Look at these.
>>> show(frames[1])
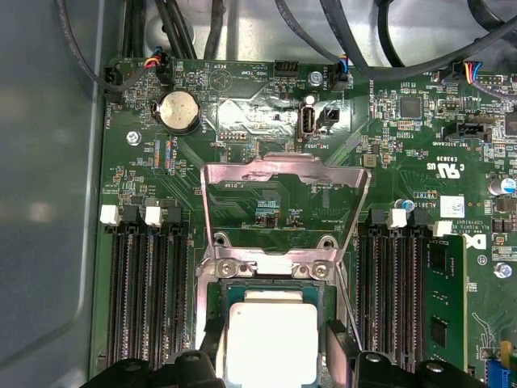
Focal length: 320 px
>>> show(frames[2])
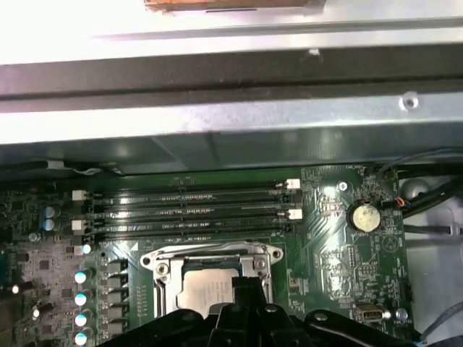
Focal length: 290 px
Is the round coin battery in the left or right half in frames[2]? right
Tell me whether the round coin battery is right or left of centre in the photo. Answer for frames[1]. left
